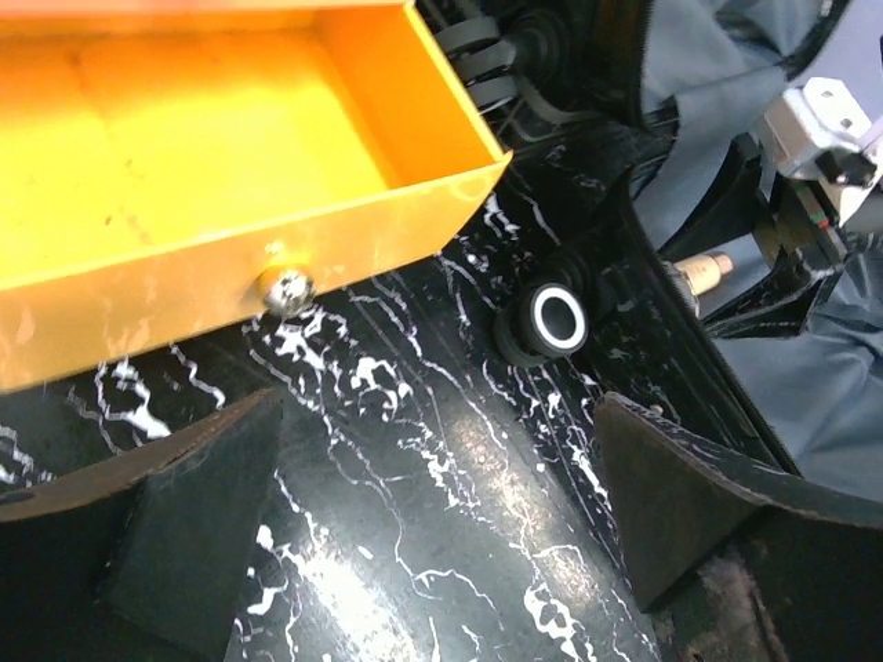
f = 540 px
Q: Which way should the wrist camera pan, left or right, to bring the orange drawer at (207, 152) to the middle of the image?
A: Left.
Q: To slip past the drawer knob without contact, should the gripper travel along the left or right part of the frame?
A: Right.
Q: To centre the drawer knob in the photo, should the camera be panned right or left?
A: Left.
